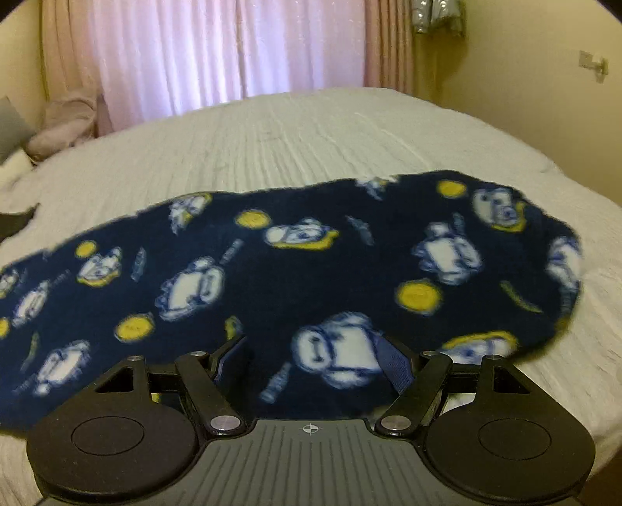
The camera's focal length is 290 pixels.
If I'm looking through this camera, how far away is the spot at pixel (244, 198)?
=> About 27.7 cm
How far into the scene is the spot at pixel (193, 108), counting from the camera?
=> About 152.5 cm
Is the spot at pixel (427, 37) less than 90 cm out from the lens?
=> No
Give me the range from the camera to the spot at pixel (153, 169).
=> About 47.3 cm
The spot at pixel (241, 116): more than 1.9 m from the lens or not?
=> No
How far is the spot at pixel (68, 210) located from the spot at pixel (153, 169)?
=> About 18.8 cm
